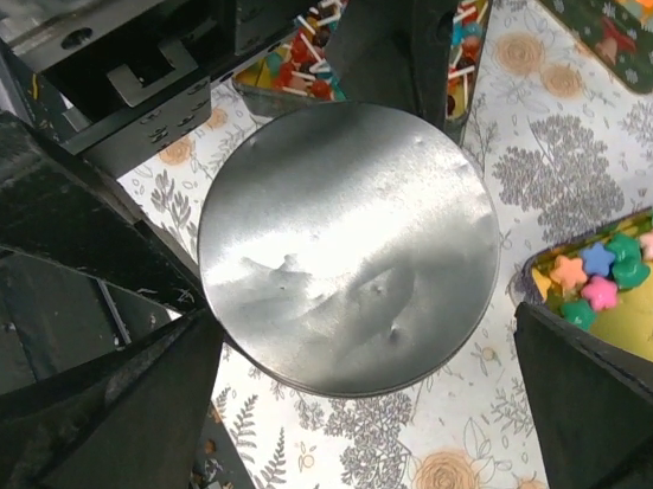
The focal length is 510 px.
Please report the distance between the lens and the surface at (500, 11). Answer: 41.3 centimeters
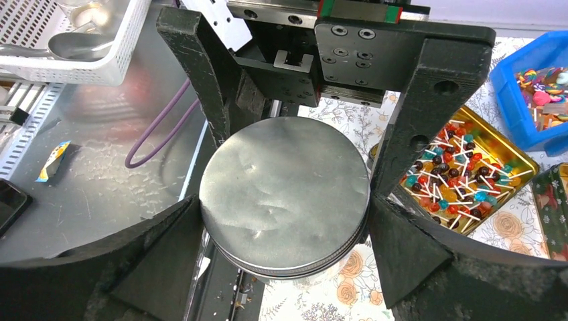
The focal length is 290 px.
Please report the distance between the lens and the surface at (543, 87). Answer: 45.1 centimeters
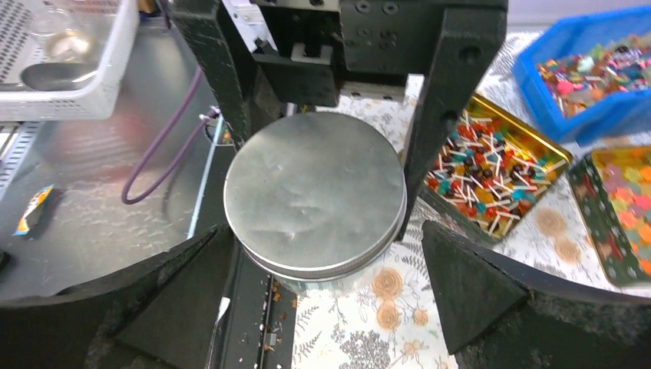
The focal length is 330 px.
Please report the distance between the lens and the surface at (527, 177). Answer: 45.9 centimeters
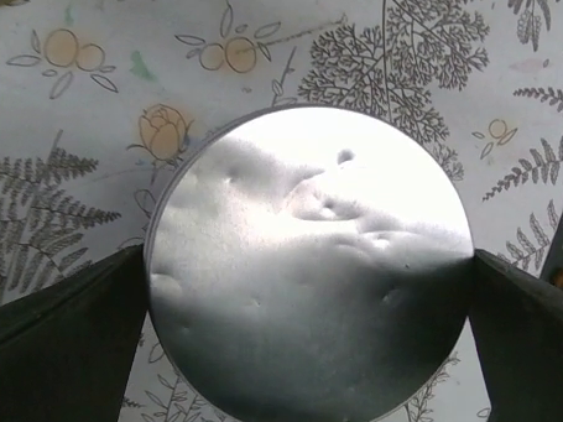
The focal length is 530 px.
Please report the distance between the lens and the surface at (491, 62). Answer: 20.0 centimeters
